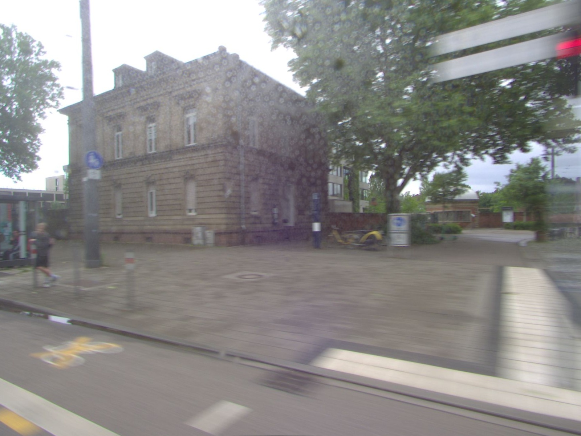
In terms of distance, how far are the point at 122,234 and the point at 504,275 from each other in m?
21.7

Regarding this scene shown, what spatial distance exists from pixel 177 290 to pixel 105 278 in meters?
2.88

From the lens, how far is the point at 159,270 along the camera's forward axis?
36.5ft

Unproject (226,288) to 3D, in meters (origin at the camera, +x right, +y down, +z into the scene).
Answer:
(-1.55, 1.62, 8.43)

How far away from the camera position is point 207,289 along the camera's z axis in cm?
836

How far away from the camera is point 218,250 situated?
16985 mm

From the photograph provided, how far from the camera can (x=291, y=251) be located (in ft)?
56.0

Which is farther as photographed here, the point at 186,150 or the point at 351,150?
the point at 351,150

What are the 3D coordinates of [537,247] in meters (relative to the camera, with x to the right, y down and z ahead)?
(14.52, 1.67, 21.59)

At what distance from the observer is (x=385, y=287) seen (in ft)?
27.8

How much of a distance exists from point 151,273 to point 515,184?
145 feet

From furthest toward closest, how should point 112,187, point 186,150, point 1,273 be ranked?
point 112,187 → point 186,150 → point 1,273

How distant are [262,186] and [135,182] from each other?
837 centimetres

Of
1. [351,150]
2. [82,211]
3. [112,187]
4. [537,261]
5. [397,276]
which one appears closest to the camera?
[397,276]

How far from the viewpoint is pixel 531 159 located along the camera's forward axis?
4167 cm

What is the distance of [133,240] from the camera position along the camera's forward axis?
22.7 meters

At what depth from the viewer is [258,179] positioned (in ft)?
71.3

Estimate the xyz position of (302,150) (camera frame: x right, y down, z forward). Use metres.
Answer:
(0.84, -4.76, 26.41)

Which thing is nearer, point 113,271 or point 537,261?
point 113,271

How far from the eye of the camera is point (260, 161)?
849 inches

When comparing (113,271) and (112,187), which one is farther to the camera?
(112,187)

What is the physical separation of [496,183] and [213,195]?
52.7 m

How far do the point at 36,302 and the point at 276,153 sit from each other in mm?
17671
